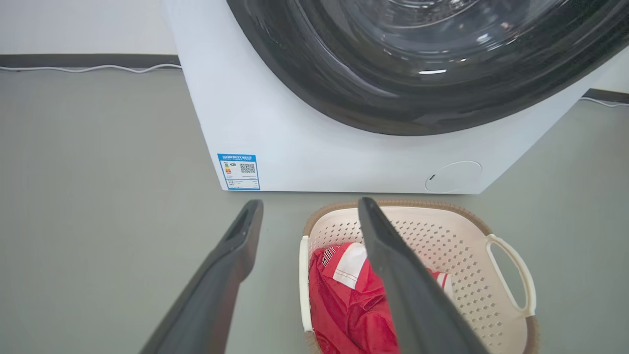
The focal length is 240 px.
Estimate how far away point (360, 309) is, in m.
0.33
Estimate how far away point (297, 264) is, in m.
0.42
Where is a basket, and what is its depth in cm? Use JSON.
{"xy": [442, 236], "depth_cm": 39.2}
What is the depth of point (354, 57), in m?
0.27
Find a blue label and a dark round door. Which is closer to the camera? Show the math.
Blue label: at (238, 171), depth ≈ 44.8 cm
Dark round door: at (417, 59), depth ≈ 28.1 cm
Depths: 28.1 < 44.8
Answer: dark round door
